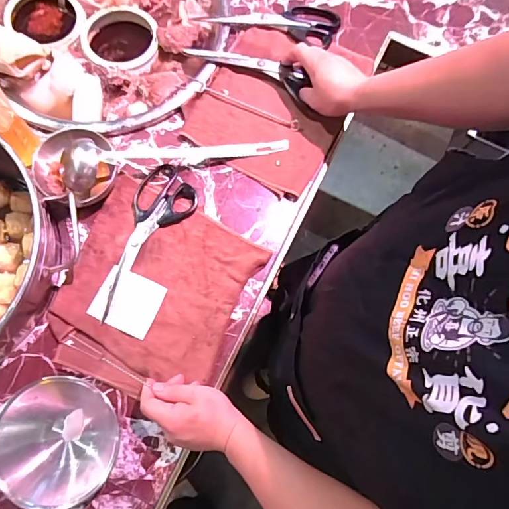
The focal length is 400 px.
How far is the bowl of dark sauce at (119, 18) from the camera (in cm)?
67.8
